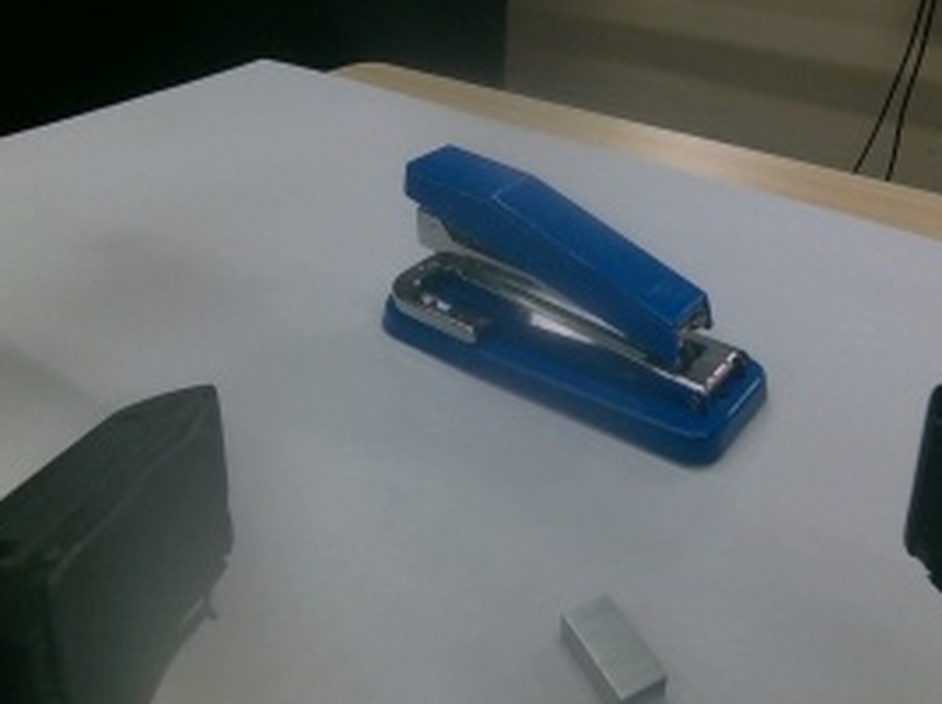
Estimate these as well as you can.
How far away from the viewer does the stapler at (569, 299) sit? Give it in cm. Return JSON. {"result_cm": 23.8}
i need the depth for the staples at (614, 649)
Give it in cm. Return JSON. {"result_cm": 16.9}
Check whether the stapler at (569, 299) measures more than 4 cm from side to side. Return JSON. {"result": true}
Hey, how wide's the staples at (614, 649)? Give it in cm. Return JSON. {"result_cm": 1.5}
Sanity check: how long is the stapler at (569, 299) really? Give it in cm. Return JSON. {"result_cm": 13.0}
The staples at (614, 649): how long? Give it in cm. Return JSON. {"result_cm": 2.5}
